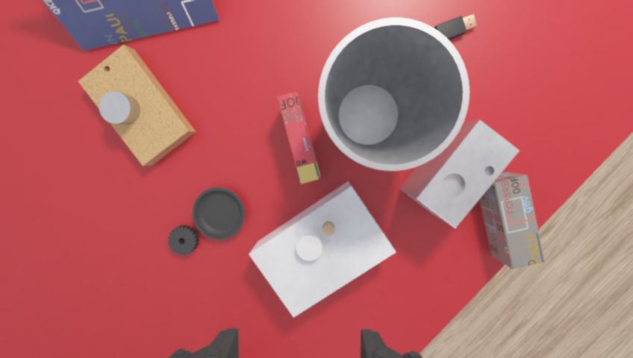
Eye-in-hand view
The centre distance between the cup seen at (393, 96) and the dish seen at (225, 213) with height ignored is 19.0 centimeters.
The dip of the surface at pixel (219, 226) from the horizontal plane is 1°.
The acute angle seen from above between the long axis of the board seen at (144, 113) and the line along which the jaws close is 54°.
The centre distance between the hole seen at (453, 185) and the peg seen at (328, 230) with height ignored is 11.6 centimeters.
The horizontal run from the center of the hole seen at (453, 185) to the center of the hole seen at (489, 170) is 3.2 centimeters.
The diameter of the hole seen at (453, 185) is 2.1 centimeters.
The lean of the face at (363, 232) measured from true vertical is 90°.
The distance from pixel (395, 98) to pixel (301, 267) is 19.4 centimeters.
